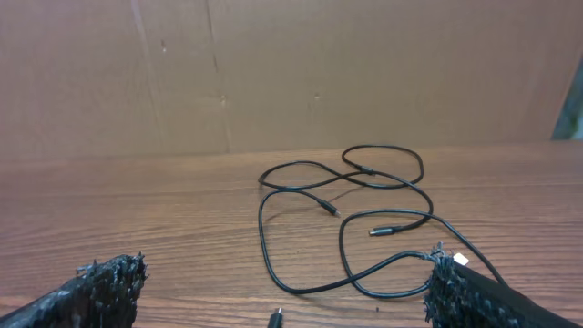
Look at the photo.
[request] Give me the fingertip distance to the thin pin plug @ <276, 314>. Roughly is fine. Say it as you would aloud.
[reply] Two hundred twelve millimetres
